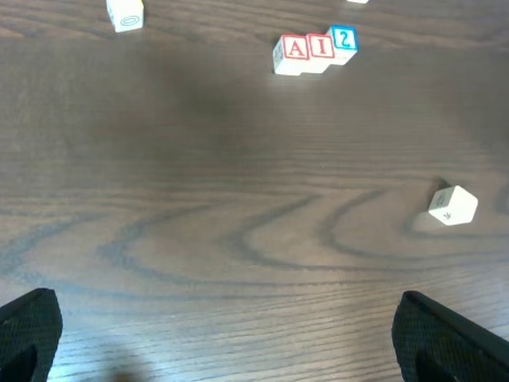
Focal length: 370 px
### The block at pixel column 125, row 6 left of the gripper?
Yes.

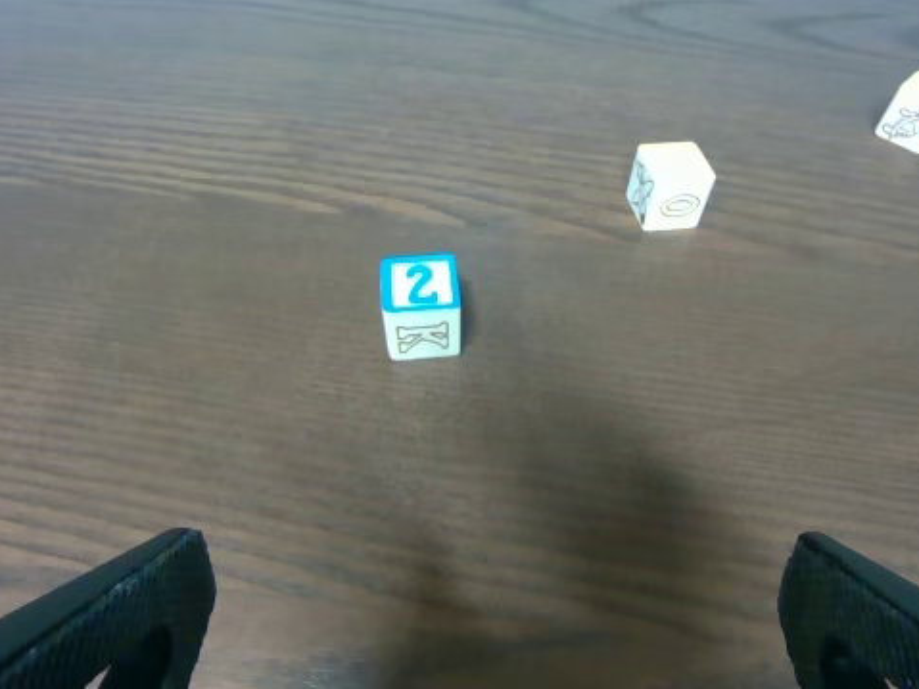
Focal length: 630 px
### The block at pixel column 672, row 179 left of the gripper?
No.

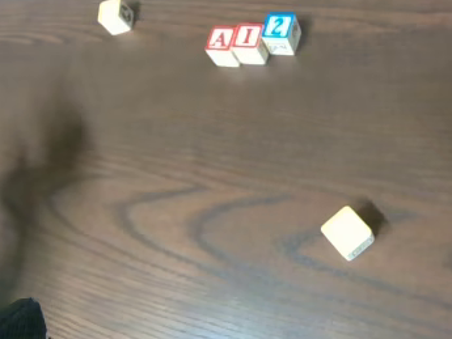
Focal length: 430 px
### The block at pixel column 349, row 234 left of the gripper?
No.

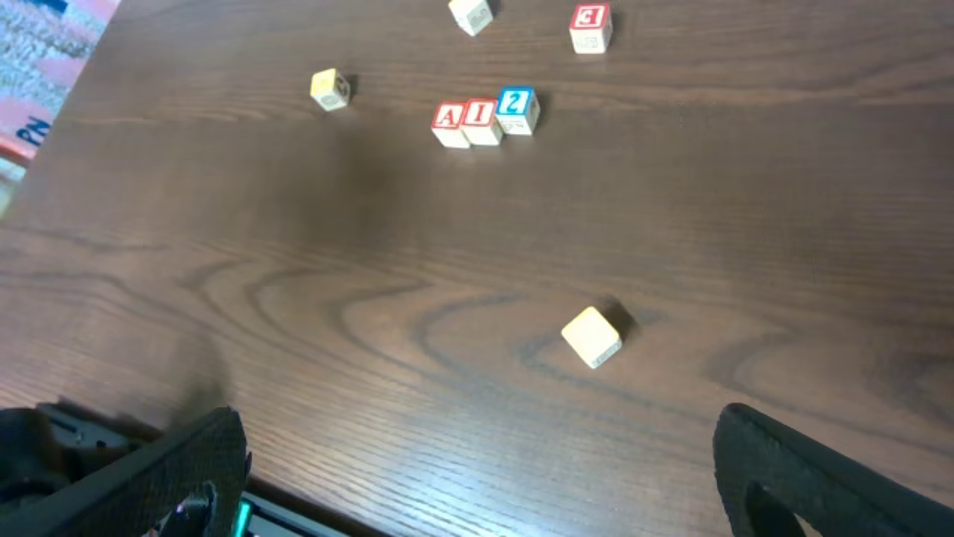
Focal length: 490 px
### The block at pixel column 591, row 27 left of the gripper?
No.

